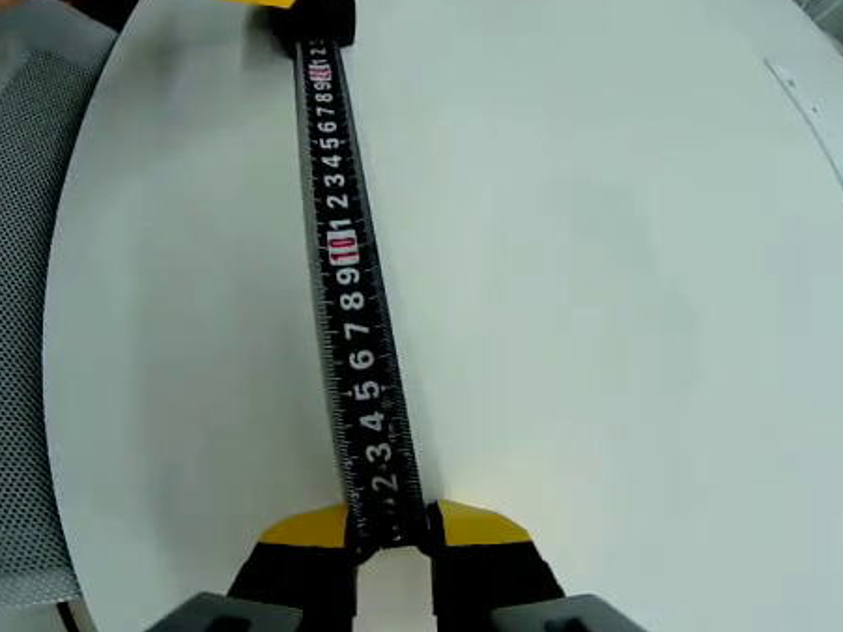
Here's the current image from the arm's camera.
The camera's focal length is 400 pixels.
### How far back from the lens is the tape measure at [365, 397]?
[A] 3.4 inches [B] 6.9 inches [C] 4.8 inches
C

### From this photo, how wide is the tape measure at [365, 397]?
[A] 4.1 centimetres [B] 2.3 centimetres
B

